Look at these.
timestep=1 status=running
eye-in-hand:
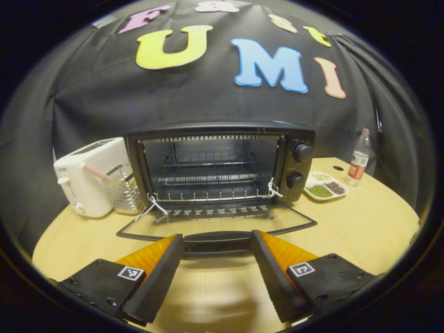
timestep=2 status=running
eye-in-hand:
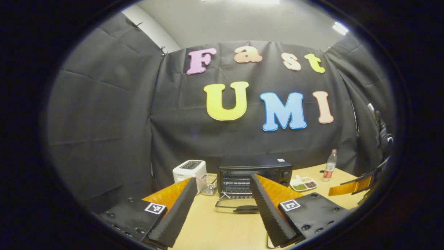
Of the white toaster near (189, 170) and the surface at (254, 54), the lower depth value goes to the white toaster near (189, 170).
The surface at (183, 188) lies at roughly 10.8 cm from the camera.
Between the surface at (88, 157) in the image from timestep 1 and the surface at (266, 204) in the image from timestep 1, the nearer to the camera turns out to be the surface at (88, 157) in the image from timestep 1.
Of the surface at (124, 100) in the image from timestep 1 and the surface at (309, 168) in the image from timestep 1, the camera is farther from the surface at (124, 100) in the image from timestep 1.
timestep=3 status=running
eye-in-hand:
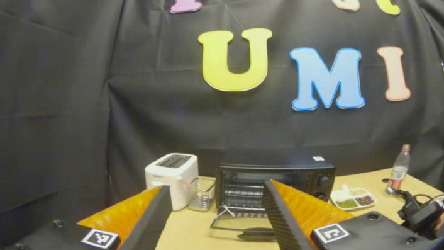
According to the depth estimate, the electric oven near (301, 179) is 57.4 cm from the camera.
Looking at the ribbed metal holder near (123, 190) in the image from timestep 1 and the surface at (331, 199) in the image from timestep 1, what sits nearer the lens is the ribbed metal holder near (123, 190) in the image from timestep 1.
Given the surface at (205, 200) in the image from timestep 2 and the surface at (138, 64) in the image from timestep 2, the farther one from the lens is the surface at (138, 64) in the image from timestep 2.
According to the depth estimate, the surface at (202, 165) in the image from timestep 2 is 63.3 cm from the camera.
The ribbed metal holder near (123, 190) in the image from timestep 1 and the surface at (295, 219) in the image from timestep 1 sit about 40.1 cm from each other.
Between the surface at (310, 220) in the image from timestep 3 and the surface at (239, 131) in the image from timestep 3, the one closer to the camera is the surface at (310, 220) in the image from timestep 3.
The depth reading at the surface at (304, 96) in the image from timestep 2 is 79.9 cm.
